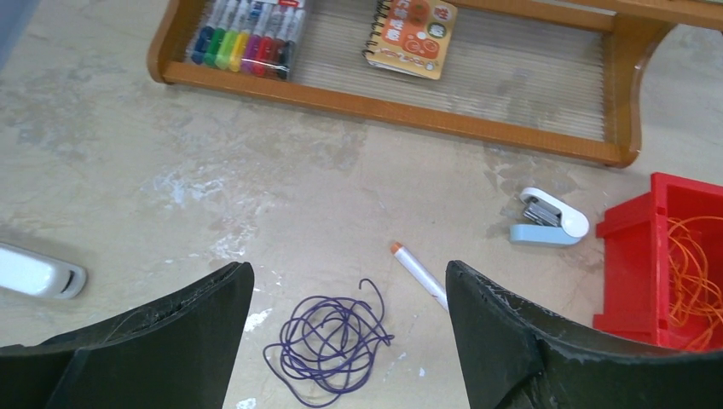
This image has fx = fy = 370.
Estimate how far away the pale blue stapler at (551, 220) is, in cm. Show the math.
True size ≈ 4.6 cm
Edges: (544, 245), (558, 200)
Apparent size = √((558 − 544)² + (245 − 200)²) = 47 px
Depth = focal length × true size / apparent size = 370 × 4.6 / 47 = 36.2 cm
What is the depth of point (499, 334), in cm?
9.1
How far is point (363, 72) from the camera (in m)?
0.40
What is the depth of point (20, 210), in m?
0.34
